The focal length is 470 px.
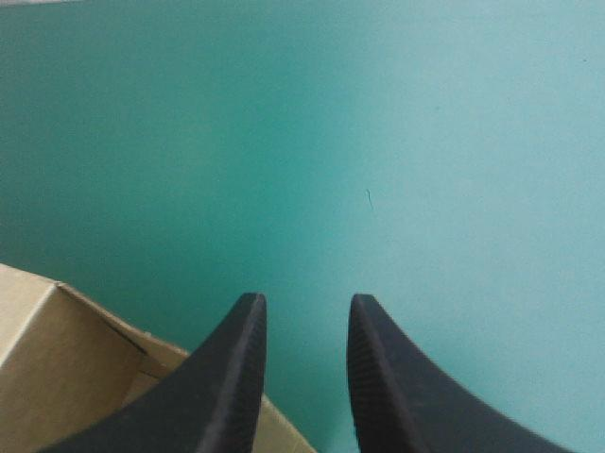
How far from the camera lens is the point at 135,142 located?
17.44 inches

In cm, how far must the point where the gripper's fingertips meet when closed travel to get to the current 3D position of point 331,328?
22.2

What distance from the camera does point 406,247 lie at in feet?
1.12

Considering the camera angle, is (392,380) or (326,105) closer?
(392,380)

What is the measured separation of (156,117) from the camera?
0.45 metres

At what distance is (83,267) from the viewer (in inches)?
16.02

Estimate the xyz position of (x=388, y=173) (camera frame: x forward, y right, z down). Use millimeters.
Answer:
(365, 68, -25)

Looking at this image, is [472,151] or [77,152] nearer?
[472,151]

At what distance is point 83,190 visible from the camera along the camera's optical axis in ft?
1.44

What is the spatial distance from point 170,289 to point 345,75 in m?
0.23

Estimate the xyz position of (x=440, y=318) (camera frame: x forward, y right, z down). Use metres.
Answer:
(0.320, 0.095, 0.078)

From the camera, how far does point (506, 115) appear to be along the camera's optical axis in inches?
13.96

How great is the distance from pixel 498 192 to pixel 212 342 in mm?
295

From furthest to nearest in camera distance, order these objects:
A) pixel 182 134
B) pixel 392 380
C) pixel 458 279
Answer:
pixel 182 134 > pixel 458 279 > pixel 392 380

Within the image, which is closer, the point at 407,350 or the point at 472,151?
the point at 407,350

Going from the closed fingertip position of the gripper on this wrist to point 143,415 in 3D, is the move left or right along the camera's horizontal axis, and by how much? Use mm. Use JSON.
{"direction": "left", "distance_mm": 24}

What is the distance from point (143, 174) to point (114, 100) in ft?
0.31

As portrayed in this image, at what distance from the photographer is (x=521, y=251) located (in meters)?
0.32

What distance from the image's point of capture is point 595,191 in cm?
32.1

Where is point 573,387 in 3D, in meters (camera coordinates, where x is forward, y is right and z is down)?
(0.289, 0.167, 0.112)

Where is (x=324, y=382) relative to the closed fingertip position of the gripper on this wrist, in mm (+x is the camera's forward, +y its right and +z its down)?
(203, 15, 92)

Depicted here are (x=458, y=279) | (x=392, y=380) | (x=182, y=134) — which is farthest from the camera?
(x=182, y=134)

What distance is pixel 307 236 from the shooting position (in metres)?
0.36

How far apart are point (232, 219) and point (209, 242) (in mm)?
26

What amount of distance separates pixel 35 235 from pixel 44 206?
29mm

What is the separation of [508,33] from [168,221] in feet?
1.04

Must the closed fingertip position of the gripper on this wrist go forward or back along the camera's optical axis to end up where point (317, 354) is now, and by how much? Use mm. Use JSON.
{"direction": "forward", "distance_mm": 211}
